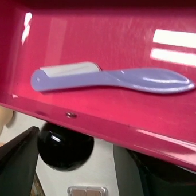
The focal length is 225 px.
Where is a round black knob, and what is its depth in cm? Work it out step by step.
Location: (65, 145)
Opposite edges: (38, 141), (88, 158)
Apparent size = √((88 - 38)² + (158 - 141)²) = 53 px
Real size ≈ 3.1 cm
Distance from the camera = focal length × real size / apparent size = 225 × 3.1 / 53 = 13.2 cm
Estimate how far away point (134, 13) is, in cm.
12.6
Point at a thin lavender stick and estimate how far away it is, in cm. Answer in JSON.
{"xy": [111, 78], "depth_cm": 12.8}
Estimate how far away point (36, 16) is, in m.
0.168
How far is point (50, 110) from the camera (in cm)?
14.0
